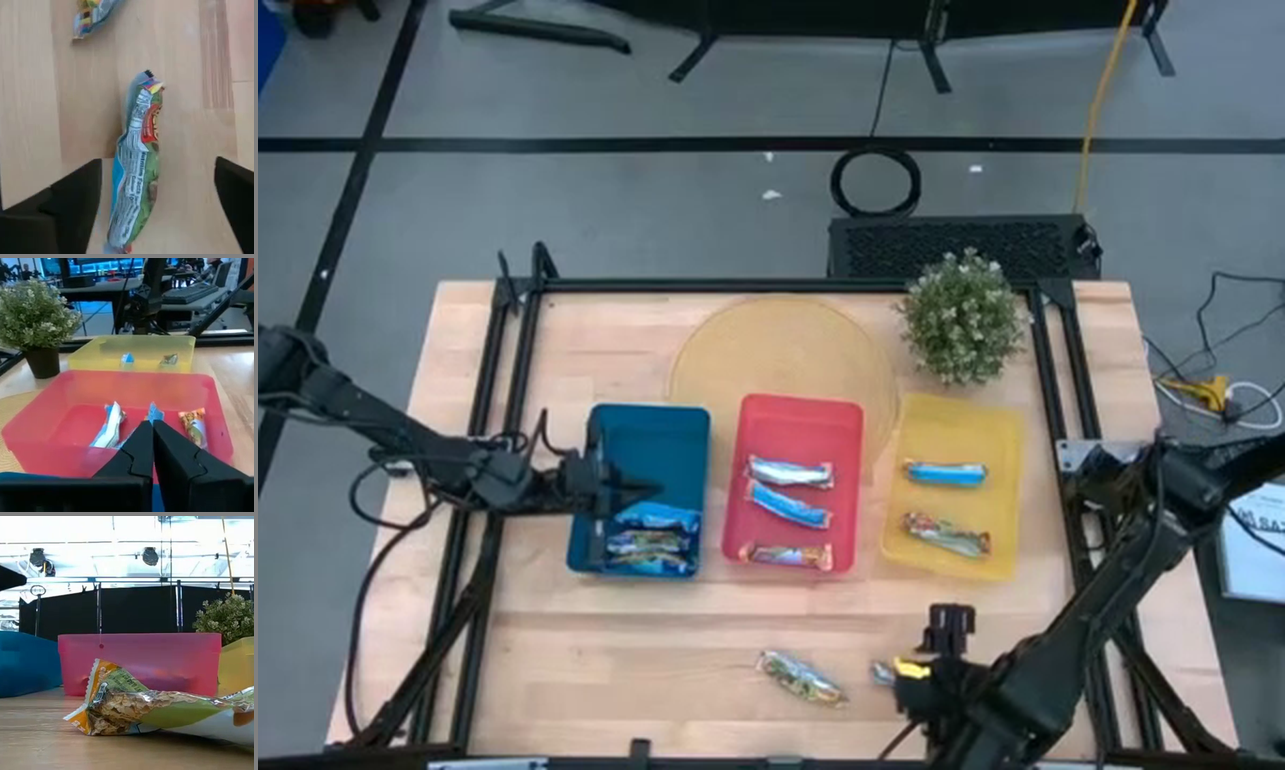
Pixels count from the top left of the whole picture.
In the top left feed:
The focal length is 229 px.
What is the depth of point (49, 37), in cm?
16.6
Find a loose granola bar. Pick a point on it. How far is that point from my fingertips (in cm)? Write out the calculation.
Where the fingertips would meet: pixel (158, 167), depth ≈ 10.9 cm
Loose granola bar: pixel (136, 169), depth ≈ 14.2 cm
Forward = object depth - fingertip depth = 14.2 - 10.9 = 3.3 cm
Right of the fingertips ≈ -1.0 cm
Down from the fingertips ≈ 0.7 cm
Straight-line distance = √(forward² + right² + down²) = √(3.3² + (-1.0)² + 0.7²) = 3.5 cm
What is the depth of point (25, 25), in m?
0.163
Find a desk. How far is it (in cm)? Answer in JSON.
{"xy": [36, 106], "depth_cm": 16.5}
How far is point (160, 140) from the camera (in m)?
0.179
